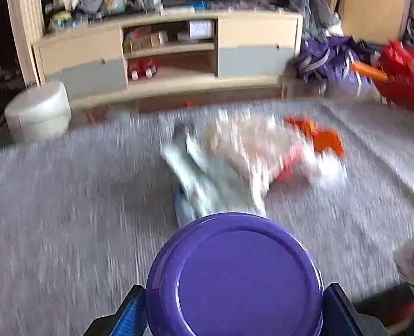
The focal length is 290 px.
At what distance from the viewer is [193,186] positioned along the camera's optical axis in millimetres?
301

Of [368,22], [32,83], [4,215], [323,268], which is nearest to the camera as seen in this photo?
[323,268]

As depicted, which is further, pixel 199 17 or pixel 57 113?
pixel 199 17

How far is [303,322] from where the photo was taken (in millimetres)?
93

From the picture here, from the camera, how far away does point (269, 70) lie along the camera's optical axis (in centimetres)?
164.4

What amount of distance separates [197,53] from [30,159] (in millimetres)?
1483

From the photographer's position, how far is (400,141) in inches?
17.14

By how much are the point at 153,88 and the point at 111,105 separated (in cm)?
24.7

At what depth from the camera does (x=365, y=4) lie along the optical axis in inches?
60.46

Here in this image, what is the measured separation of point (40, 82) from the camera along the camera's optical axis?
1.400 m

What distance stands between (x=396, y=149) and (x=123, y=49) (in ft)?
4.731

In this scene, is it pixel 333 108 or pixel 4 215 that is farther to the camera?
pixel 333 108

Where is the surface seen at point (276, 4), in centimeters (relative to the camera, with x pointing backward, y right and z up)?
(-170.8, 42.3, 111.0)

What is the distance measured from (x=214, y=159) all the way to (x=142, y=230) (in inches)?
4.33

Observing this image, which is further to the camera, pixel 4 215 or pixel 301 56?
pixel 301 56

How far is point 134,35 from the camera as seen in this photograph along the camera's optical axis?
4.838ft

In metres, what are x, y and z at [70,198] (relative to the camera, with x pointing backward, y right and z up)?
(-0.341, -0.171, -0.033)

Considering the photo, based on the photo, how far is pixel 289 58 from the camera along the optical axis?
5.292ft

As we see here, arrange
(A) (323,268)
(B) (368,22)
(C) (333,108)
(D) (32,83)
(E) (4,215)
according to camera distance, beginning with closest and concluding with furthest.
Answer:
(A) (323,268) → (E) (4,215) → (C) (333,108) → (D) (32,83) → (B) (368,22)

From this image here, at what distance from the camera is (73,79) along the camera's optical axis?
1451 millimetres

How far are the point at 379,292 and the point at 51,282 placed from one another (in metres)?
0.310

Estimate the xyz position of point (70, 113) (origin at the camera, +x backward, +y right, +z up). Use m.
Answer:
(-1.373, -0.693, 0.297)

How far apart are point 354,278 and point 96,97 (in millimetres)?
1596
